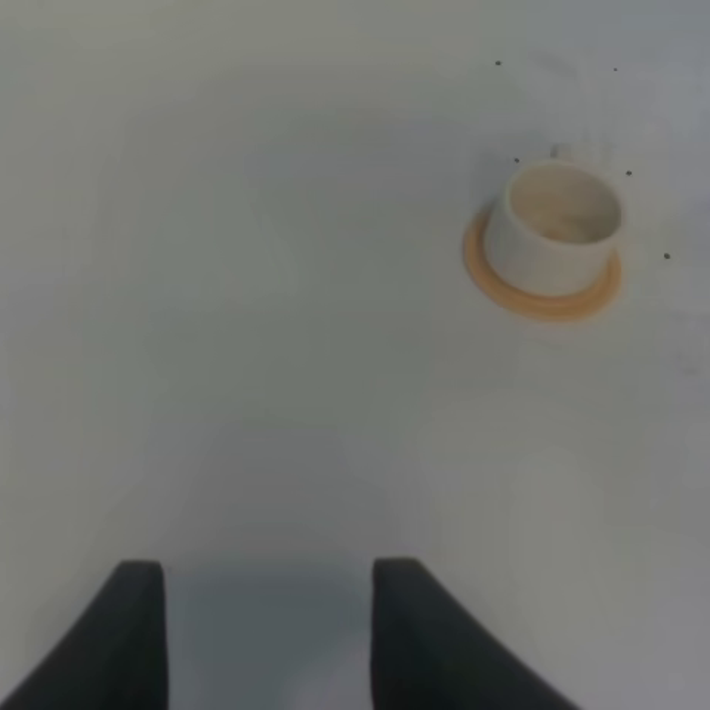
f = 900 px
Teleop here, how wide is the white teacup @ 553,232 so I can set the jaws?
Answer:
about 5.3 cm
Depth to the white teacup @ 553,232, please.
Answer:
about 41.6 cm
What's the depth of the orange round coaster @ 583,303 in this frame?
Answer:
about 41.1 cm
